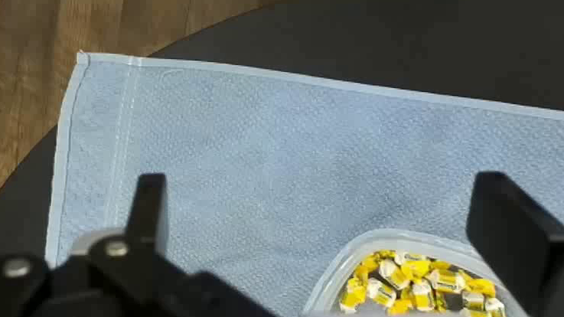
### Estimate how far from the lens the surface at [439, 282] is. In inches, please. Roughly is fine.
18 in.

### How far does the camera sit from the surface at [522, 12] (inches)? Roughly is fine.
17 in.

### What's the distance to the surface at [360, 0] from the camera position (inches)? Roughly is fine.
17 in.

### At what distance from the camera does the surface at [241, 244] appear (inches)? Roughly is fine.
19 in.

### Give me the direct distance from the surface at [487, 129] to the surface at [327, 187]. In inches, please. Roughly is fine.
5 in.

